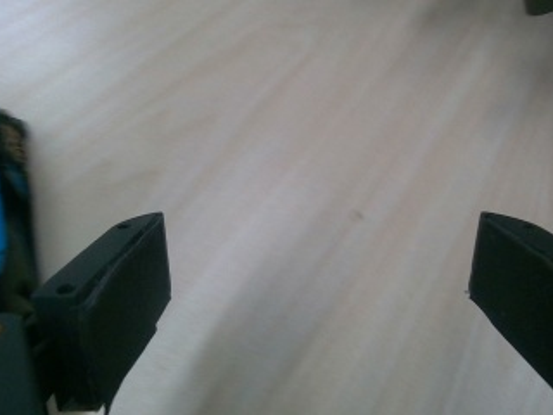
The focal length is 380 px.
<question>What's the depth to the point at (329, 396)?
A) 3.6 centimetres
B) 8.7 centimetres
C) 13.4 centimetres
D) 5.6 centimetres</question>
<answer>C</answer>
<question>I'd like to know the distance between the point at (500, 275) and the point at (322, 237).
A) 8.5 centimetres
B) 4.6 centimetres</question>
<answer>A</answer>
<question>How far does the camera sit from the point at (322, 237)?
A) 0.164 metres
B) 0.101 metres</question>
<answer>A</answer>
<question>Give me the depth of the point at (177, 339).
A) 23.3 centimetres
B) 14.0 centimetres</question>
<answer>B</answer>
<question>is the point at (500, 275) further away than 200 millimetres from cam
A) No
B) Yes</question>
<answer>A</answer>
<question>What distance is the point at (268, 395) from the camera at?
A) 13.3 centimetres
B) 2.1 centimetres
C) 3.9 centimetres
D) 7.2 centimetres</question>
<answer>A</answer>
